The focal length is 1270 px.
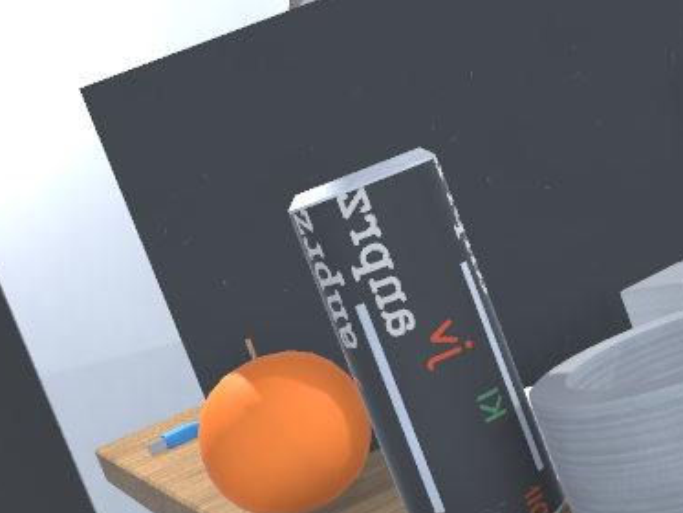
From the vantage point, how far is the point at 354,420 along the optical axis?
0.552 m

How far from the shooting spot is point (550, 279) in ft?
2.129

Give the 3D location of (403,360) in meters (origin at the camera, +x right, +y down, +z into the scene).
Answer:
(0.020, 0.033, 0.407)

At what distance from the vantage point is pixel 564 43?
0.648 metres

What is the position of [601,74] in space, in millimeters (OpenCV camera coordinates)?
(133, -93, 650)

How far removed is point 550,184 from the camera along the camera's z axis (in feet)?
2.126

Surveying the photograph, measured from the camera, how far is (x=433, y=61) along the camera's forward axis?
640mm

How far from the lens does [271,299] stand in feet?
2.078

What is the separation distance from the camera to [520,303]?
647 millimetres

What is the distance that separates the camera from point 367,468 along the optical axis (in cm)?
61.0
